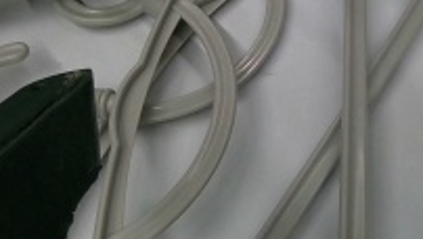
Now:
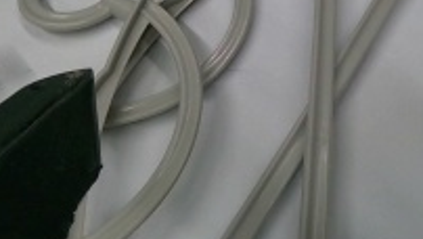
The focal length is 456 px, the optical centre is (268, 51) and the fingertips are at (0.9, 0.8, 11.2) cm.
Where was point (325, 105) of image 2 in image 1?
[359, 109]
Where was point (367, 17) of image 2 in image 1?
[401, 25]
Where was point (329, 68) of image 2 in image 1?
[362, 72]
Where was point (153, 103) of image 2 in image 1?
[187, 102]
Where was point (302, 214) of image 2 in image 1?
[341, 213]
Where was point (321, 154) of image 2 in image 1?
[357, 156]
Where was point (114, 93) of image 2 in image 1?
[147, 91]
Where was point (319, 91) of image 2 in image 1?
[353, 95]
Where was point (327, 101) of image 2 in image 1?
[361, 105]
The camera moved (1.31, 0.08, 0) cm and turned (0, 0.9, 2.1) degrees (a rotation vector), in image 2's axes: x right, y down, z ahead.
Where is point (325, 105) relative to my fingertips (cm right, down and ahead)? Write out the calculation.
Match in image 1: (359, 109)
Lens distortion: small
With the camera's turn undone = (359, 109) rotated by (0, -0.9, -2.1) degrees = (354, 106)
Disparity in x = 354 − 325 = 29 px
Pixels from centre = 354 − 268 = 86 px
Depth = (focal length × move right − pixels from centre × move ahead) / disparity = (456 × 1.31 − 86 × 0) / 29 = (597.36 − 0) / 29 = 597.36 / 29 = 20.6 cm
Right of the camera = (x − centre x) × depth / focal length = (325 − 268) × 20.6 / 456 = 2.6 cm
Down from the camera = (y − centre y) × depth / focal length = (105 − 51) × 20.6 / 456 = 2.4 cm
From the fingertips = (right, down, depth) − fingertips = (2.6, 2.4, 20.6) − (0.9, 0.8, 11.2) = (1.7, 1.6, 9.4) cm
Between the fingers? no
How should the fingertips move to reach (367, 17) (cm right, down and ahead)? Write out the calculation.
Match in image 1: (401, 25)
Lens distortion: small
With the camera's turn undone = (401, 25) rotated by (0, -0.9, -2.1) degrees = (392, 20)
Disparity in x = 392 − 367 = 25 px
Pixels from centre = 392 − 268 = 124 px
Depth = (focal length × move right − pixels from centre × move ahead) / disparity = (456 × 1.31 − 124 × 0) / 25 = (597.36 − 0) / 25 = 597.36 / 25 = 23.9 cm
Right of the camera = (x − centre x) × depth / focal length = (367 − 268) × 23.9 / 456 = 5.2 cm
Down from the camera = (y − centre y) × depth / focal length = (17 − 51) × 23.9 / 456 = -1.8 cm
From the fingertips = (right, down, depth) − fingertips = (5.2, -1.8, 23.9) − (0.9, 0.8, 11.2) = (4.3, -2.6, 12.7) cm
Between the fingers? no
